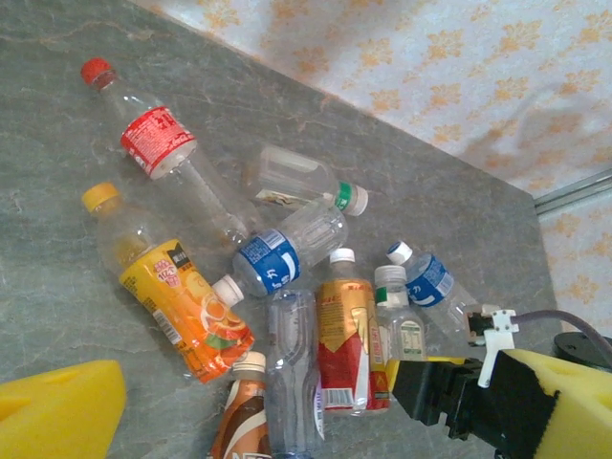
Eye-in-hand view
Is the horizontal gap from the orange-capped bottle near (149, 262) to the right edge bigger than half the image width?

Yes.

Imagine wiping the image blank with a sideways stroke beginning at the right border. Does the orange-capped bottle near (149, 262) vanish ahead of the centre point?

No.

